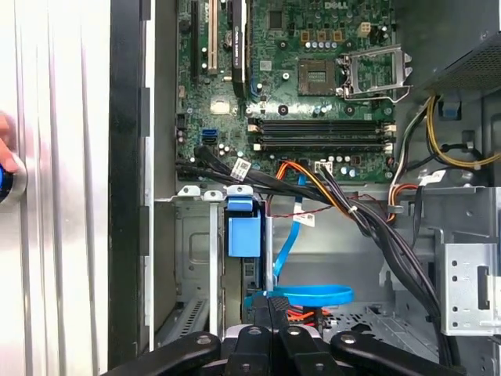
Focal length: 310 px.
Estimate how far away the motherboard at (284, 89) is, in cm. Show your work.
Real size ≈ 23.0 cm
Opposite edges: (178, 87), (386, 92)
Apparent size = √((386 - 178)² + (92 - 87)²) = 208 px
Distance = focal length × real size / apparent size = 310 × 23.0 / 208 = 34.3 cm
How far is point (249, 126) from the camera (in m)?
0.334
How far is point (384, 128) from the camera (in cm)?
33.4
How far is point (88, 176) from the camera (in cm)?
37.1
